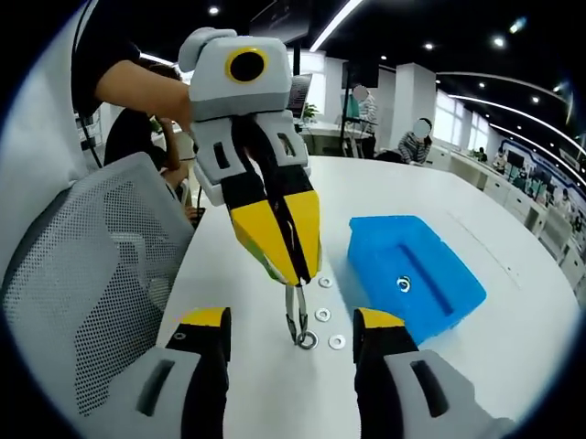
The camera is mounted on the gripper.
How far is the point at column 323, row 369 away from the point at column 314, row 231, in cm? I'd say 12 centimetres.
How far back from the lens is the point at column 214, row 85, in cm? The depth is 10 centimetres.
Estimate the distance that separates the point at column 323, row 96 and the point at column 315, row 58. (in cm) I'd say 101 centimetres.
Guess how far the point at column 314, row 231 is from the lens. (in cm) Depth: 10 centimetres.
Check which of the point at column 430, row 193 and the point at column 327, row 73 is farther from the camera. The point at column 327, row 73 lies farther out.
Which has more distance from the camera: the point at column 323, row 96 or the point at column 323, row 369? The point at column 323, row 96 lies farther out.
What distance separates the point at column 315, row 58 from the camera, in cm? That's 315 centimetres.
